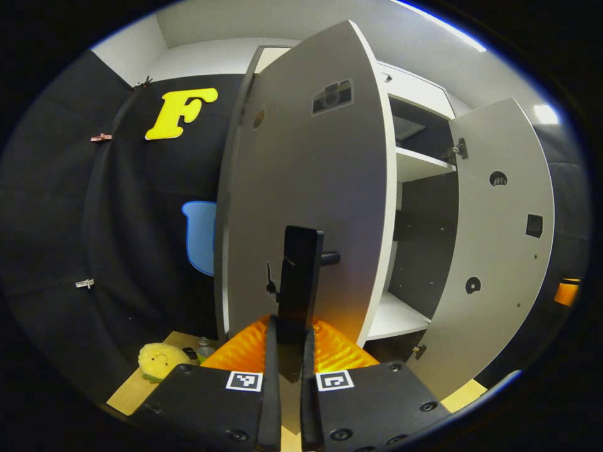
the point at column 240, row 328 depth estimate = 0.273 m
the point at column 262, row 150 depth estimate = 0.229 m
the point at column 249, row 133 depth estimate = 0.267 m
the point at column 395, row 276 depth estimate = 0.653 m
